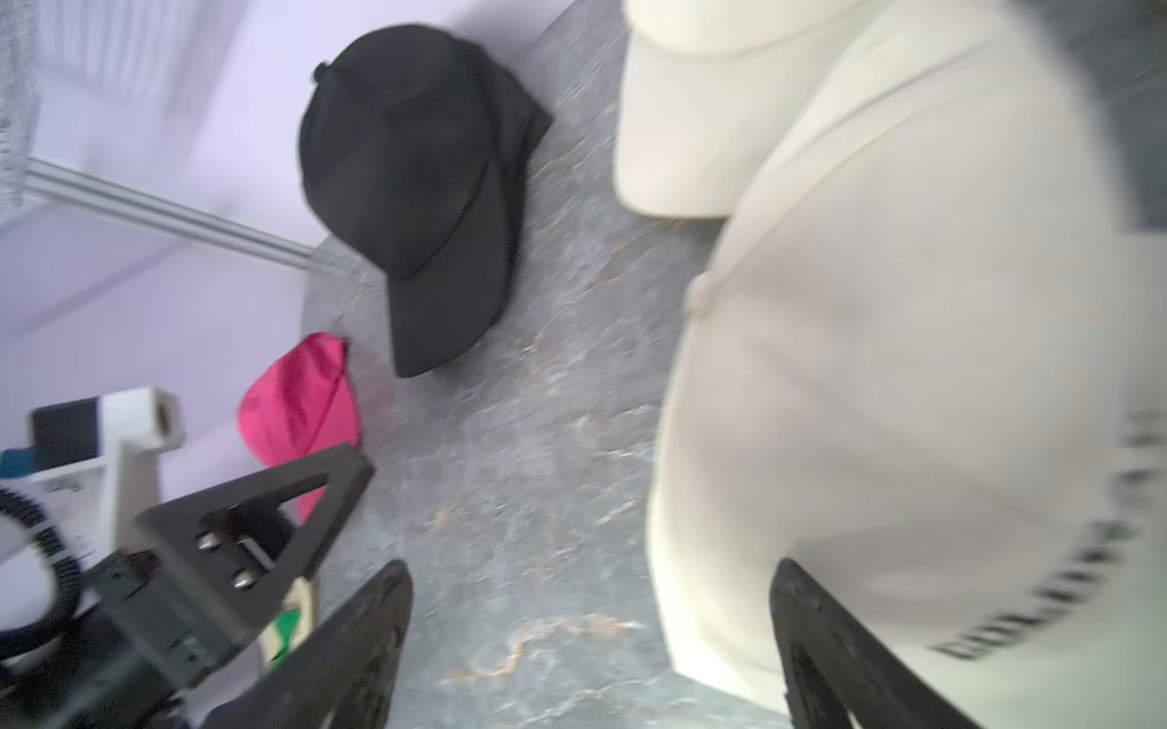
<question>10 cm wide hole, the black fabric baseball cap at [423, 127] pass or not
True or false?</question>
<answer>False</answer>
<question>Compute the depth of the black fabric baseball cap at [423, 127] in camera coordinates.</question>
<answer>26.6 cm</answer>
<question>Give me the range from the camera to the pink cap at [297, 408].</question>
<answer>45.4 cm</answer>
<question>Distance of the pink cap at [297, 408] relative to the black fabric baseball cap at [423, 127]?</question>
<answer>34.6 cm</answer>
